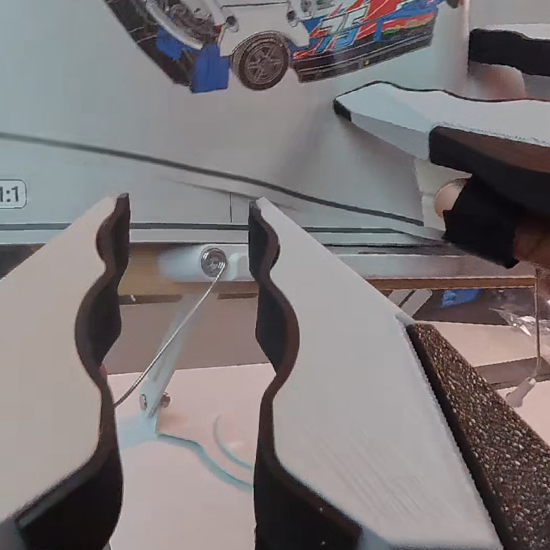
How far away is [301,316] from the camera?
9.7 cm

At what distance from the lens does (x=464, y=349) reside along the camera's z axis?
1.941 feet

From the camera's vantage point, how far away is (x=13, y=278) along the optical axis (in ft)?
0.320

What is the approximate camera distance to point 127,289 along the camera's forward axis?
0.220 m

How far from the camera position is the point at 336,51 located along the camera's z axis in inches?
9.72

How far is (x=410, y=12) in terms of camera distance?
0.823ft

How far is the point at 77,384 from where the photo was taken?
7.9 cm

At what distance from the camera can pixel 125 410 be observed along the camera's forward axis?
0.372 meters

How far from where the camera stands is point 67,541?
0.222 feet
